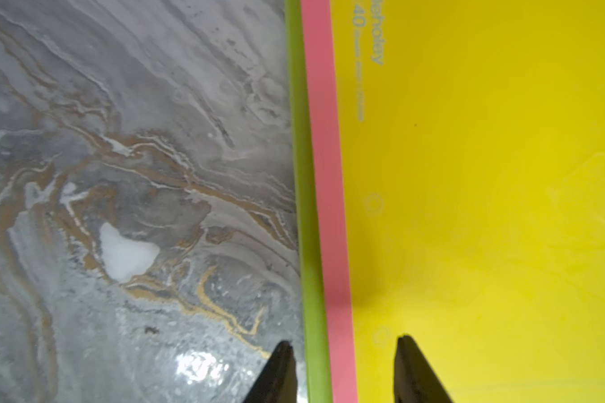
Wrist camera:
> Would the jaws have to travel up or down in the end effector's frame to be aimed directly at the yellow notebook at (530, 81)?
To aim directly at the yellow notebook at (530, 81), the end effector must shift, in its own frame, up.
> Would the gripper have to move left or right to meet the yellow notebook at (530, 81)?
To center on the yellow notebook at (530, 81), the arm must translate right.
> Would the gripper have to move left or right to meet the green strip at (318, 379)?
To center on the green strip at (318, 379), the arm must translate left.
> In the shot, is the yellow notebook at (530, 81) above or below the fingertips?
In the shot, the yellow notebook at (530, 81) is above the fingertips.
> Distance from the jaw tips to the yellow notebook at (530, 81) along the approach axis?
Depth-wise, along the approach, the yellow notebook at (530, 81) lies in front of the fingers by 5 cm.
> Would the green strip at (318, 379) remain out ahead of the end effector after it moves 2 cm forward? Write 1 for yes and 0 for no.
0
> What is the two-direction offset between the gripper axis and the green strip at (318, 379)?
The sideways and vertical offset from the gripper's axis to the green strip at (318, 379) is 1 cm to the left and 3 cm down.
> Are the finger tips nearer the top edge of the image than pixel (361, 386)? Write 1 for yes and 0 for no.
1.
